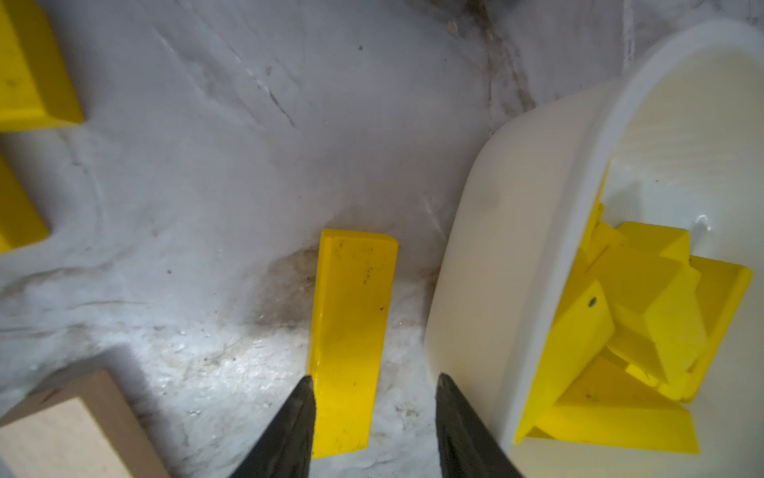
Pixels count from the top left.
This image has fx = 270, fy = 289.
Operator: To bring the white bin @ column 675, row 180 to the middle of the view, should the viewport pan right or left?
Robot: right
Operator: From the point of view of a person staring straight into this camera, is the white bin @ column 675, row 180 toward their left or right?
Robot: left
